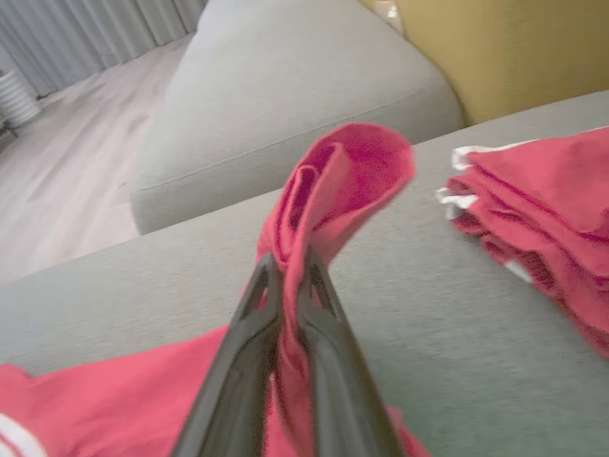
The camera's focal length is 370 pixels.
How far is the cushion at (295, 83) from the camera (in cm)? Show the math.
Real span ≈ 49.2 cm
Edge pixels: (149, 132), (409, 45)
Span in the image = √((409 - 149)² + (132 - 45)²) = 274 px
Depth = focal length × real span / span in the image = 370 × 49.2 / 274 = 66.4 cm
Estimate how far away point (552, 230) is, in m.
0.18
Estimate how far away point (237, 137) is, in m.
0.58
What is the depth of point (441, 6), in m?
0.54
